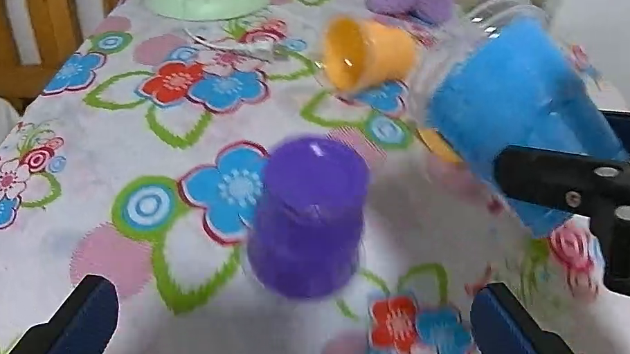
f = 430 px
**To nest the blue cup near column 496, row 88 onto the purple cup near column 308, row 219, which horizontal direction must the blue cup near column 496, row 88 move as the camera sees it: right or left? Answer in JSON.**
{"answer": "left"}

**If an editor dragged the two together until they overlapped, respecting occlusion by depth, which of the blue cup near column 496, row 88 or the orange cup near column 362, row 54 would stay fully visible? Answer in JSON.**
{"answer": "the blue cup"}

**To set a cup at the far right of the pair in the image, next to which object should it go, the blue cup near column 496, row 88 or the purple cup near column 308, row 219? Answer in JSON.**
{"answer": "the blue cup"}

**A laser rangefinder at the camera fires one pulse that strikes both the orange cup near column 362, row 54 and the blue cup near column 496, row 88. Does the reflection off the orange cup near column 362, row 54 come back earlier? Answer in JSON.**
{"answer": "no"}

